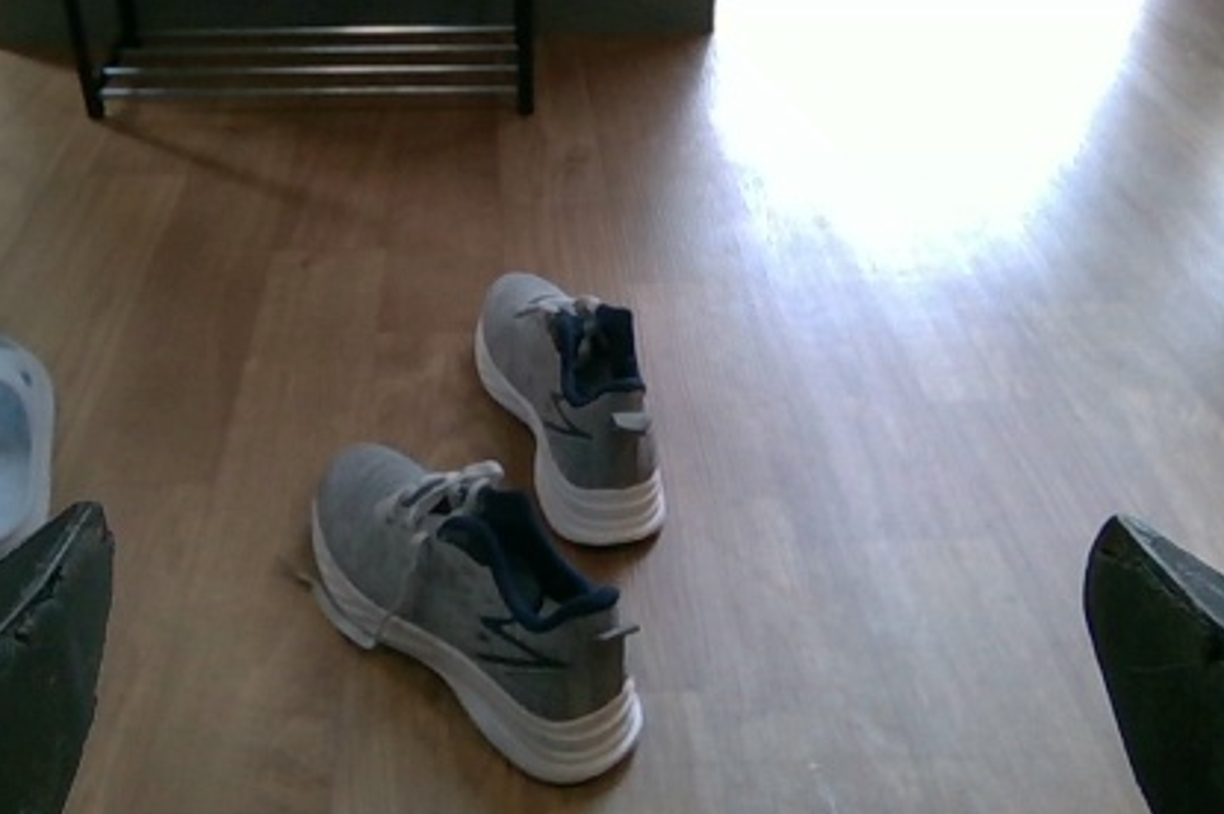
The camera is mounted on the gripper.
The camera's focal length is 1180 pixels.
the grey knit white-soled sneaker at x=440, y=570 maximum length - 0.24 m
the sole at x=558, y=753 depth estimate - 0.63 m
